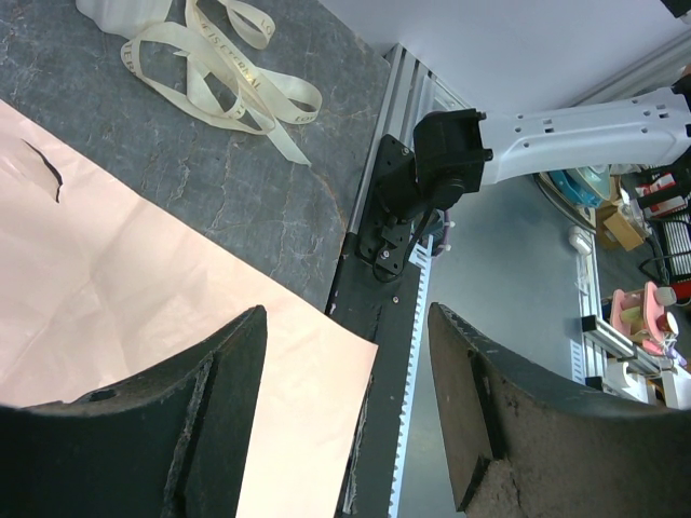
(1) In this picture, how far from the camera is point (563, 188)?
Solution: about 0.792 m
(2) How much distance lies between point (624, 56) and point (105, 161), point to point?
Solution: about 0.746 m
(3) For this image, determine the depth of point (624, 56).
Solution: about 0.659 m
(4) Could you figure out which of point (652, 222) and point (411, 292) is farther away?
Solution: point (652, 222)
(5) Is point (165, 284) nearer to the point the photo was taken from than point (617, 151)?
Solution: yes
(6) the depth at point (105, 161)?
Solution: about 0.353 m
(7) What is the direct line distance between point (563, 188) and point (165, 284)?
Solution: about 0.725 m
